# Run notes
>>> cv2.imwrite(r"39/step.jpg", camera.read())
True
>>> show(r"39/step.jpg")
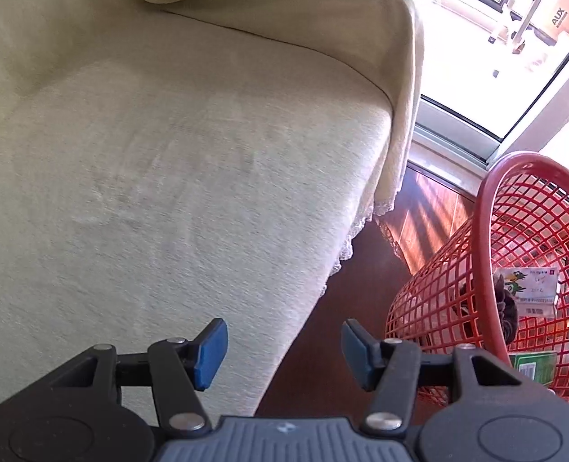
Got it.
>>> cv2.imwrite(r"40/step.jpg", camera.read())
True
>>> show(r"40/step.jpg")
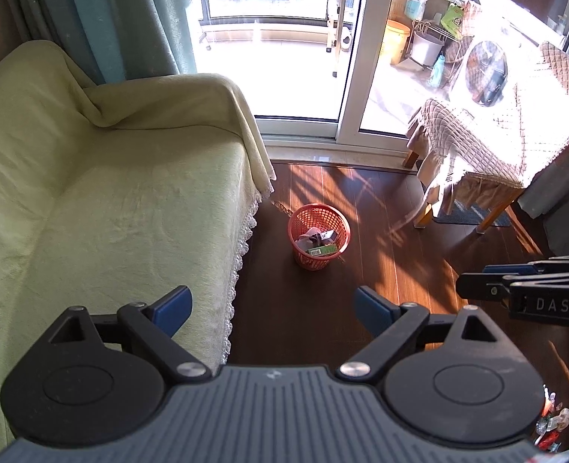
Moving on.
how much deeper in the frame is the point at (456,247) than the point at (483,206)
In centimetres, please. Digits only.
20.6
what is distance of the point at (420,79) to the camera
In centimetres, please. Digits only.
181.6
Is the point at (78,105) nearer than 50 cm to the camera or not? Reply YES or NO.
NO
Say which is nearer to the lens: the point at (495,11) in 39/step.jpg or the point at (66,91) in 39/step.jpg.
point at (66,91) in 39/step.jpg
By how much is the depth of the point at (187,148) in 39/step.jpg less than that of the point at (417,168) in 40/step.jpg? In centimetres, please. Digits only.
91.2
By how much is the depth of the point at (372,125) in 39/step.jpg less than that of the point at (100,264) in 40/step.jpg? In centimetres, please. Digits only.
11.1
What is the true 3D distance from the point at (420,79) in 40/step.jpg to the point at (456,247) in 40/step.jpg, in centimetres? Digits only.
145.1
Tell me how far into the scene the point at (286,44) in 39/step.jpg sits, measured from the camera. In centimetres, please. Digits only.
50.3
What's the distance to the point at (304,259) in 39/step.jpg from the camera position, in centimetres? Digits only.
36.4
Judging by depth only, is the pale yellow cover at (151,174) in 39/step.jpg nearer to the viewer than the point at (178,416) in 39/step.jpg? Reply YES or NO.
NO
